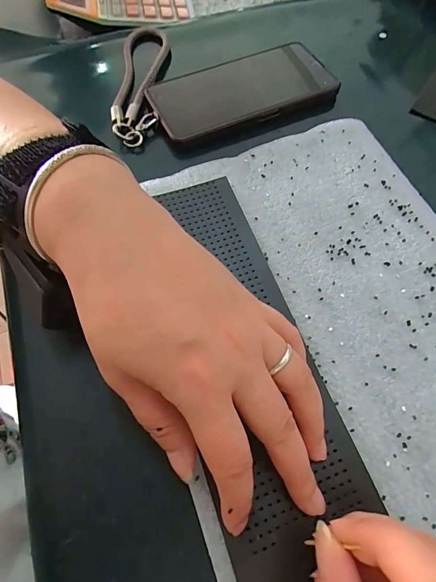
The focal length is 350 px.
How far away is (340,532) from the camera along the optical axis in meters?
0.142

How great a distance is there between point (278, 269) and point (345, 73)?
0.782 ft

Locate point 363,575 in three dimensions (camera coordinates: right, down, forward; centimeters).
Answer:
(5.6, 10.9, 13.4)

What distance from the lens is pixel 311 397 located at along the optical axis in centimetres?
17.1

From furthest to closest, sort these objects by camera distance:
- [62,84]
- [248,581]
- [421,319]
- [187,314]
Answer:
[62,84] > [421,319] > [248,581] > [187,314]

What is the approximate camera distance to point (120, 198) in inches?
6.10

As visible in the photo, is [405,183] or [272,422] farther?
[405,183]

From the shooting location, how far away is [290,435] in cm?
16.2

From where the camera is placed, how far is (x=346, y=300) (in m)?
0.229

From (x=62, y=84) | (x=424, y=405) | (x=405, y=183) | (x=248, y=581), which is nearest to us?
(x=248, y=581)

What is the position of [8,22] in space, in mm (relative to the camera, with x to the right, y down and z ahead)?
(-219, -281, 362)

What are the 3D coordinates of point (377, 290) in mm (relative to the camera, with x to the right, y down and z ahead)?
(107, 0, 229)

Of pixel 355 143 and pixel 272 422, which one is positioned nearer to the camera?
pixel 272 422

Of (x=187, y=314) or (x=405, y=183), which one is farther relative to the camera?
(x=405, y=183)

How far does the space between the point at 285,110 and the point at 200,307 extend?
0.242m

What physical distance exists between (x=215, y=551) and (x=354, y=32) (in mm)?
453

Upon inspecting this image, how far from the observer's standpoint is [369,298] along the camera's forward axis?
0.744 feet

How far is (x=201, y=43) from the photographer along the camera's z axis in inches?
14.13

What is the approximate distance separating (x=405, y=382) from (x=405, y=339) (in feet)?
0.090

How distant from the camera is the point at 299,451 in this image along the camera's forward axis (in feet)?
0.544

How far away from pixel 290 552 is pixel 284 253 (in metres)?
0.173

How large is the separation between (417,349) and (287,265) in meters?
0.097

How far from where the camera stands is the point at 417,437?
19.4 centimetres
